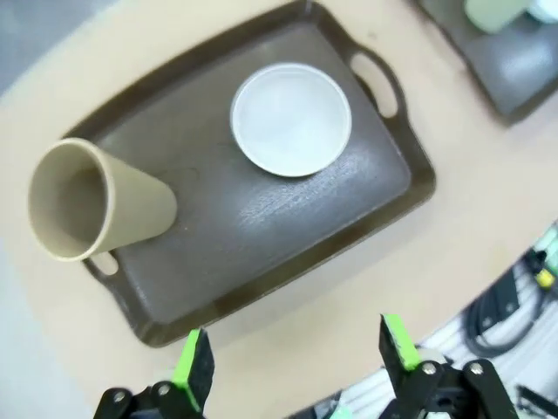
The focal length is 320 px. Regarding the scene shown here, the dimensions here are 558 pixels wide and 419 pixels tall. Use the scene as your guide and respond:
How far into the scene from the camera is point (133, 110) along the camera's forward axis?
0.35 metres

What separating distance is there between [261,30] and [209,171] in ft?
0.61

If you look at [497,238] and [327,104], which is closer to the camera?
[327,104]

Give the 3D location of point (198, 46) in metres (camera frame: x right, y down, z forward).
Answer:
(-0.094, -0.196, 0.327)

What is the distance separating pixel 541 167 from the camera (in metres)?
0.35

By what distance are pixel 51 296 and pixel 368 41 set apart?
540 mm

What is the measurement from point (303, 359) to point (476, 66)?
44.5cm

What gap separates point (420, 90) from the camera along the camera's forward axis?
350mm

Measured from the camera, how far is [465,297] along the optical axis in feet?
1.15

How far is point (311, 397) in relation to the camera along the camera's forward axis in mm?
347

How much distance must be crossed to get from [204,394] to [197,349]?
1.8 centimetres

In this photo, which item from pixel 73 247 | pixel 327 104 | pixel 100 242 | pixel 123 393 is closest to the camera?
pixel 123 393

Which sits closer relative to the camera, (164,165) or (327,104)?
(327,104)

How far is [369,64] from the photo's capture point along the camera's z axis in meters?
0.35

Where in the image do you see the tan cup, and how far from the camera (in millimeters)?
[86,205], 255 millimeters

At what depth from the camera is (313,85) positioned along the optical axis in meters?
0.31

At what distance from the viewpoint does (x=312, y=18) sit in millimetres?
347

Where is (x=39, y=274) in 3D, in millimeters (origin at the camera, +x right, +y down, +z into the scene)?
(-334, 84, 346)
